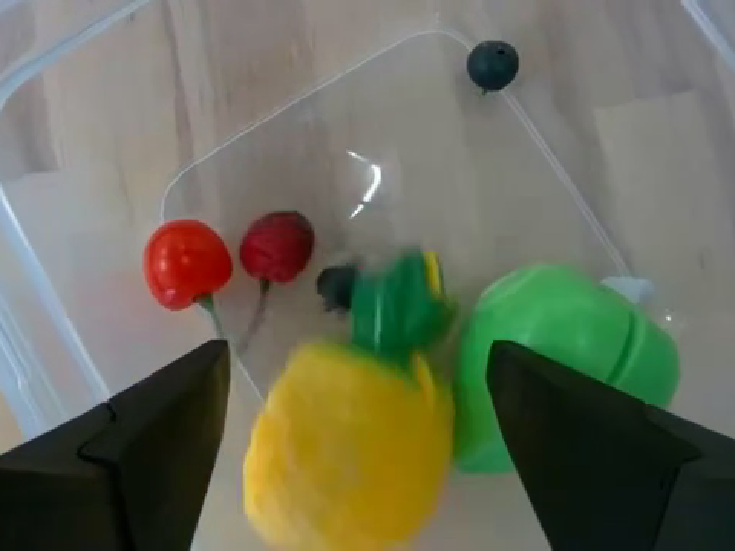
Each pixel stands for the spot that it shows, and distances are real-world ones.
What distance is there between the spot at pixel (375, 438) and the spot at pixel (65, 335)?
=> 11 centimeters
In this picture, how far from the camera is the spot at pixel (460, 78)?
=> 16 centimeters
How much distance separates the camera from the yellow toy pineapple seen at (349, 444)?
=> 11 centimeters
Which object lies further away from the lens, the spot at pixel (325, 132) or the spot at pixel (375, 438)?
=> The spot at pixel (325, 132)
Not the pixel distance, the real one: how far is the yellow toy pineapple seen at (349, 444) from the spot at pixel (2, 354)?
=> 12 centimeters
